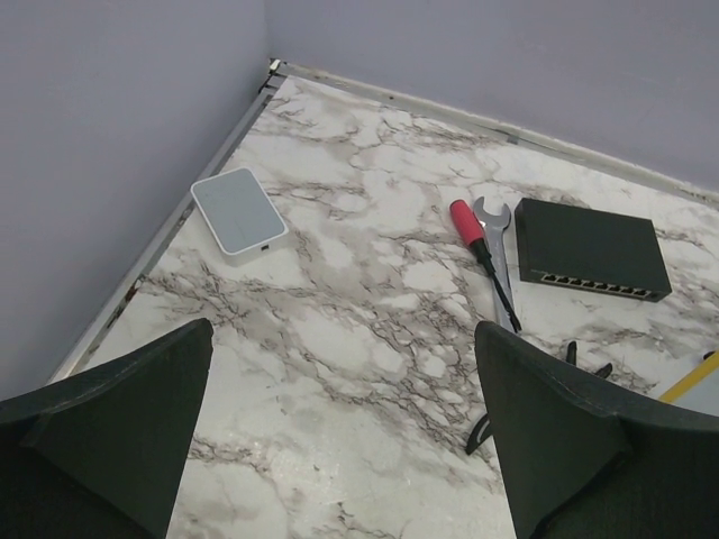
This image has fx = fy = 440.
Q1. Between pixel x=536, y=320 and pixel x=652, y=164, which is at greater depth? Reply in plain English.
A1. Pixel x=652, y=164 is the farther one.

Q2. Find the distance between pixel x=229, y=336 and the camera. A rough figure will do. Reply in plain English.
A2. About 41 cm.

Q3. Which one is more in the foreground, pixel x=178, y=400 or pixel x=127, y=520? Reply in plain English.
A3. Pixel x=127, y=520 is closer to the camera.

Q4. In the actual world, pixel x=536, y=320 is how far from pixel x=127, y=520? A rough figure will do. Reply in plain English.
A4. I'd say 43 cm.

Q5. What's the z-distance of pixel x=109, y=221 from the camera? A rough figure will do. Reply in plain English.
A5. Somewhere near 41 cm.

